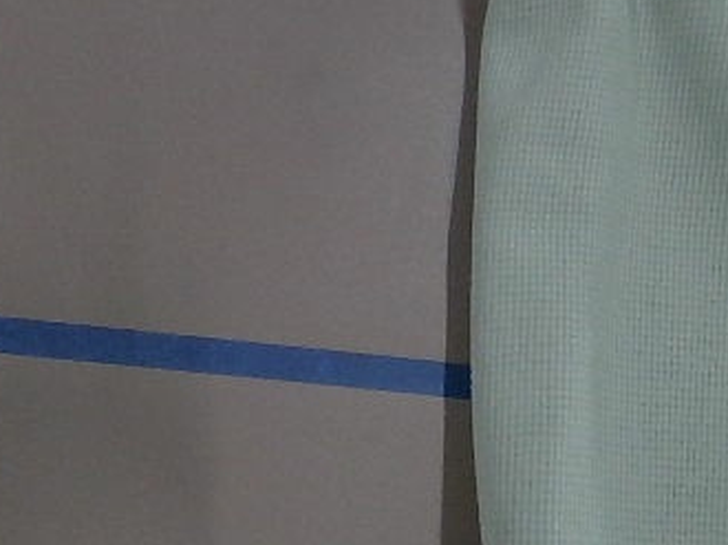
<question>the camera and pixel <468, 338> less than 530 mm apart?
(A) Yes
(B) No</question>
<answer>(A) Yes</answer>
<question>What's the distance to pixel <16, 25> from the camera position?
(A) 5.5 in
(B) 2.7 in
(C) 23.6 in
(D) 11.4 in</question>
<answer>(D) 11.4 in</answer>
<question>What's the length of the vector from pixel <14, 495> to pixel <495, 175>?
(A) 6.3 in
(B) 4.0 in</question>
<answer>(A) 6.3 in</answer>
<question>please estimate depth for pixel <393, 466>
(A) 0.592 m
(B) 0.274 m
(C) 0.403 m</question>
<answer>(B) 0.274 m</answer>
